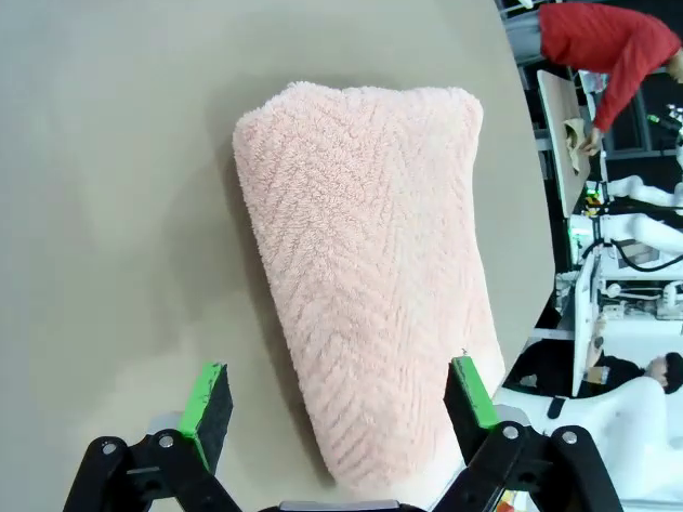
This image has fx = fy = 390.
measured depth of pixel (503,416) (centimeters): 10
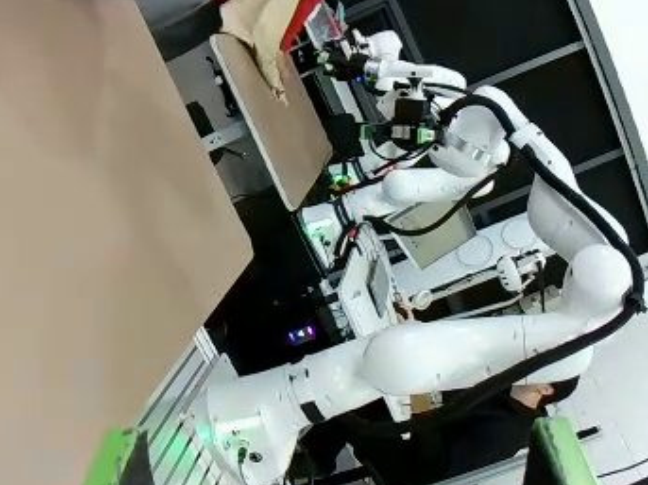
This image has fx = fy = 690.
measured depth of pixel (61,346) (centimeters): 62
